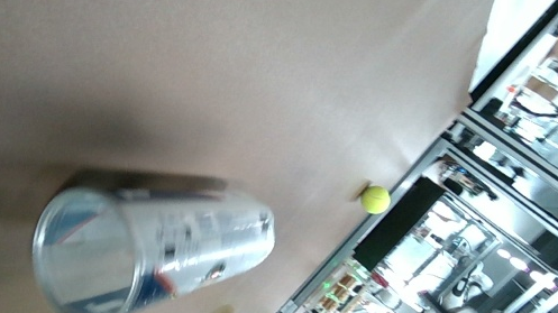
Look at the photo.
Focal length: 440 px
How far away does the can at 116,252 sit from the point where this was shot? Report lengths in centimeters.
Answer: 23.5 centimeters
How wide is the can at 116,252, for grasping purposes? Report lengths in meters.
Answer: 0.068 meters
